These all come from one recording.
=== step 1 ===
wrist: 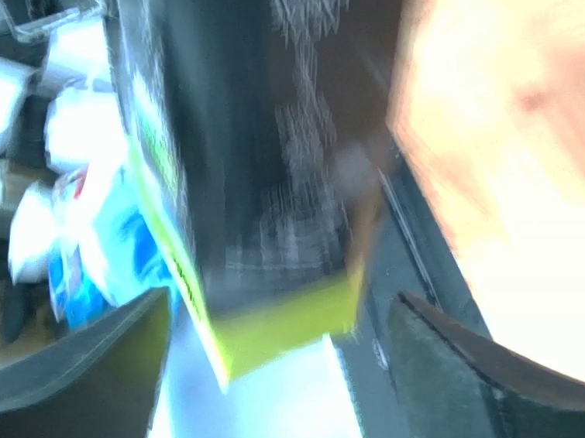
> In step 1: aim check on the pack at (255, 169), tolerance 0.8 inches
No
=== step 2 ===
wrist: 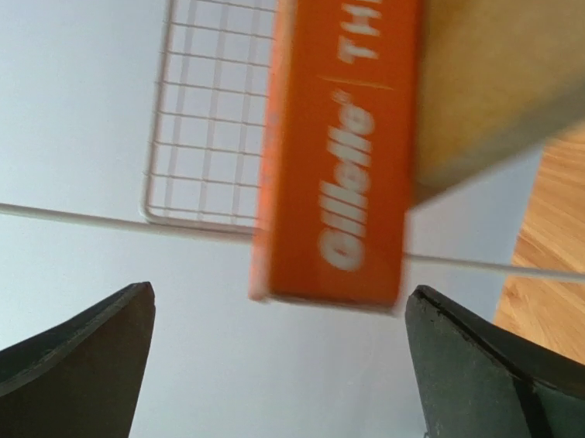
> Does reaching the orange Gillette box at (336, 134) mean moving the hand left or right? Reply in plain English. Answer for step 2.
Should be right.
